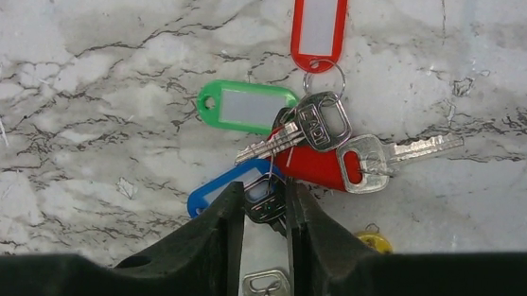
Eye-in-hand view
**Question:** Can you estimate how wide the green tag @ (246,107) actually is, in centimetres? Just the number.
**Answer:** 2

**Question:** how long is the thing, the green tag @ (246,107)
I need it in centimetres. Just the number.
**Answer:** 4

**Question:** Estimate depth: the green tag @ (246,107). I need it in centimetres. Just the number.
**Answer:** 17

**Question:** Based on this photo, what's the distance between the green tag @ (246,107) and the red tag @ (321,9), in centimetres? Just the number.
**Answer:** 5

